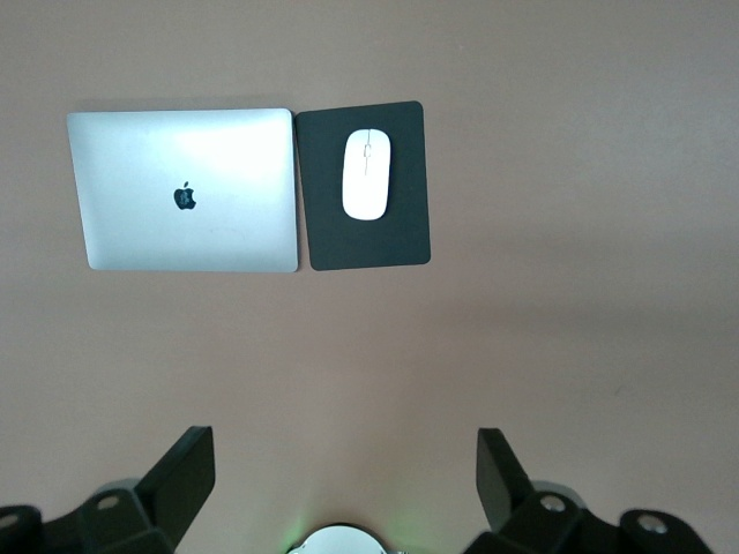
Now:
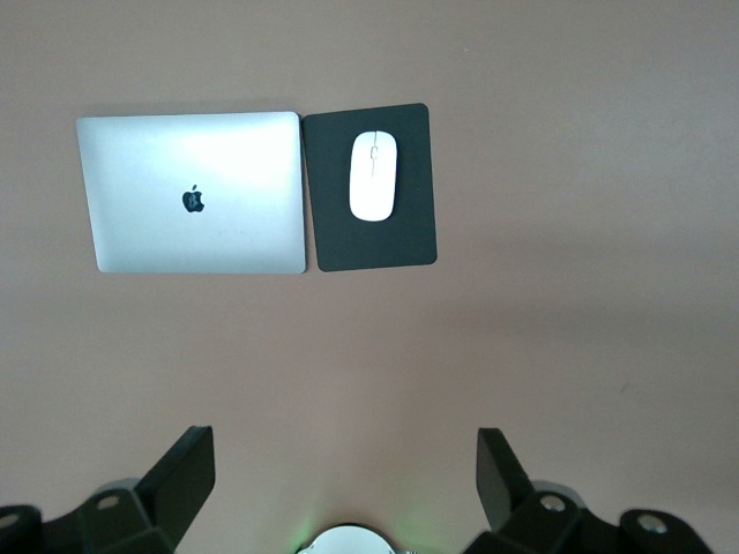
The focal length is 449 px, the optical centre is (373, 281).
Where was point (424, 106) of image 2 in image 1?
[418, 104]
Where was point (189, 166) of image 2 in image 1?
[182, 163]
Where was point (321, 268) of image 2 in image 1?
[314, 267]
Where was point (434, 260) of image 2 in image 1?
[428, 259]
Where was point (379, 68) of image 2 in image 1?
[373, 65]
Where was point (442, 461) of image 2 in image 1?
[435, 461]
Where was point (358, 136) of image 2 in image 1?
[351, 134]
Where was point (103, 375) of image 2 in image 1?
[94, 373]
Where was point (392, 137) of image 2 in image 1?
[385, 135]
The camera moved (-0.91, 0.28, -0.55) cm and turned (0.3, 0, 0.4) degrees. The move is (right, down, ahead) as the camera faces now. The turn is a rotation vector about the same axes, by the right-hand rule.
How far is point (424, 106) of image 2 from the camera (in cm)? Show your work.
Match in image 1: (418, 104)
Lens distortion: small
With the camera's turn undone = (418, 104) rotated by (-0.3, 0, -0.4) degrees = (417, 106)
Disparity in x = 417 - 424 = -7 px, too small to triangulate
Depth by eye ≈ 56.6 cm
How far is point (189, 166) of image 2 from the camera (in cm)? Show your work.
Match in image 1: (182, 163)
Lens distortion: small
With the camera's turn undone = (182, 163) rotated by (-0.3, 0, -0.4) degrees = (181, 167)
Disparity in x = 181 - 189 = -8 px, too small to triangulate
Depth by eye ≈ 59.6 cm
